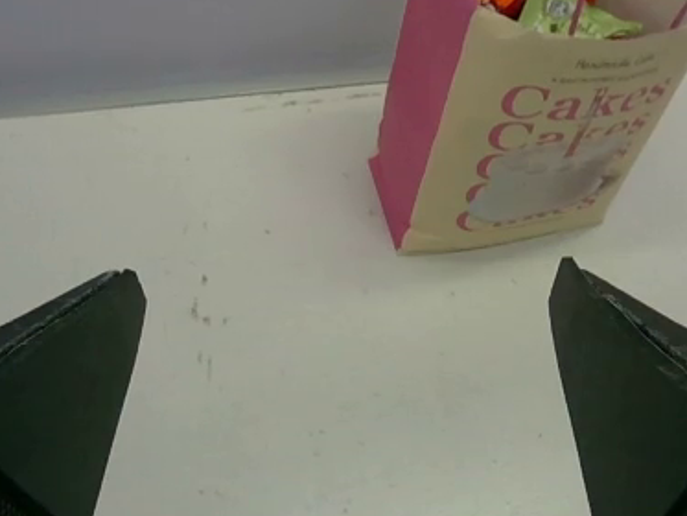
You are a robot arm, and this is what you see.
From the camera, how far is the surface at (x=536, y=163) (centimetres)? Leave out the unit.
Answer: 52.7
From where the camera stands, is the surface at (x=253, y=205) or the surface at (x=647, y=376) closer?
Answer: surface at (x=647, y=376)
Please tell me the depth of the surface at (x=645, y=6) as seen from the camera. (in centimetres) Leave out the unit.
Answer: 53.2
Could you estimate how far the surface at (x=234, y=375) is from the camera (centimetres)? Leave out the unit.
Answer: 56.6
